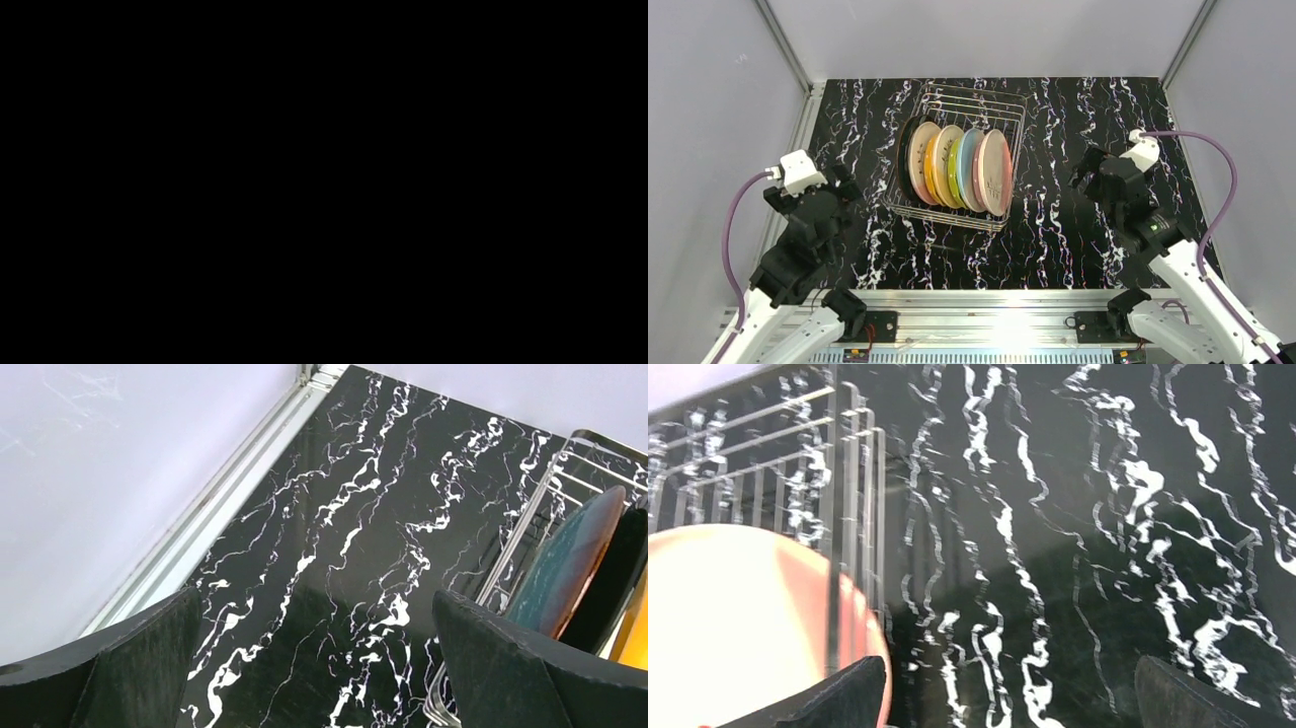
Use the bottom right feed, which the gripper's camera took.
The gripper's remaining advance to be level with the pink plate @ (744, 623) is 0.108 m.
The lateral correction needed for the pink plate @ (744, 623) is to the left.
